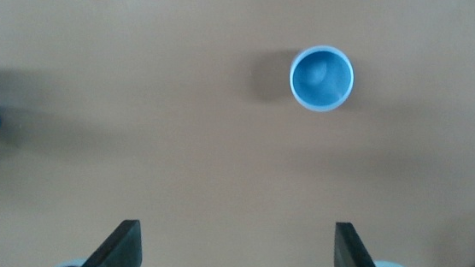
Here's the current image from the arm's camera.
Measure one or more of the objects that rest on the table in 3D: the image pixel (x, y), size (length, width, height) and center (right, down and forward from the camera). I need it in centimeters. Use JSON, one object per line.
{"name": "blue object", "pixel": [321, 77], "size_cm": [7.9, 7.0, 9.7], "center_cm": [11.4, -8.2, 45.1]}

